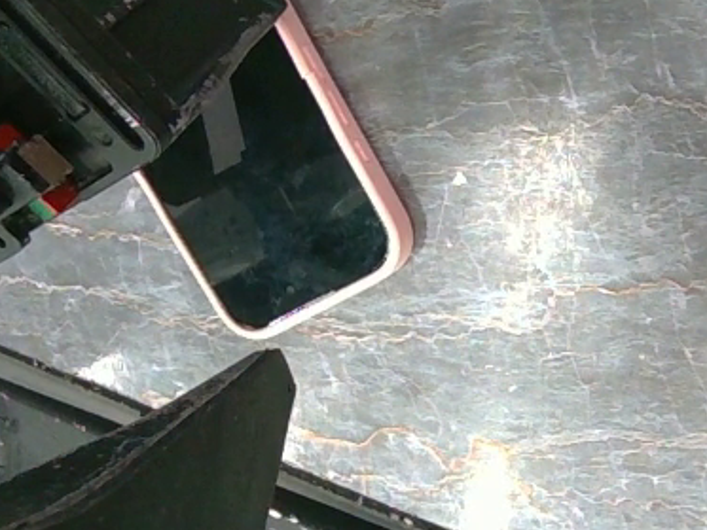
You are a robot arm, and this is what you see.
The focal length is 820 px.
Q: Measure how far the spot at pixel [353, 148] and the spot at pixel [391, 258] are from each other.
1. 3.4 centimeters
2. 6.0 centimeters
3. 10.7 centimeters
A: 1.
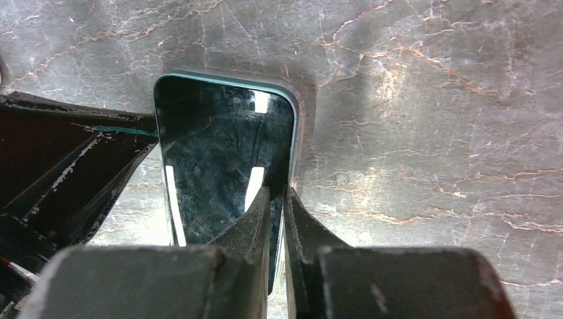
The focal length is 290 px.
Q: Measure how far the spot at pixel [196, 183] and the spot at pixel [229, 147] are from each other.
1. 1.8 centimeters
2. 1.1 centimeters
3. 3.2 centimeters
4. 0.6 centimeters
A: 3.
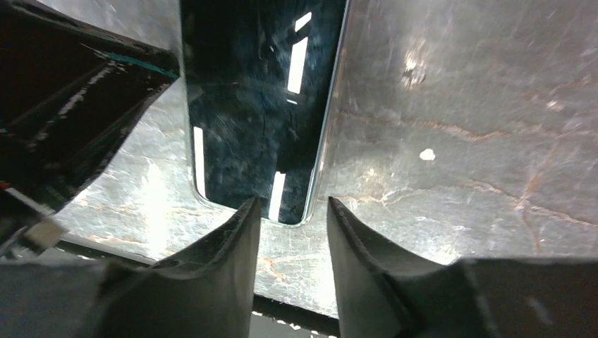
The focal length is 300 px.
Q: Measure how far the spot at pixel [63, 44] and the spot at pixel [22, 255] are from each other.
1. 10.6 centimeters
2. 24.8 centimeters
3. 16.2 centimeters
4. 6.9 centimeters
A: 4.
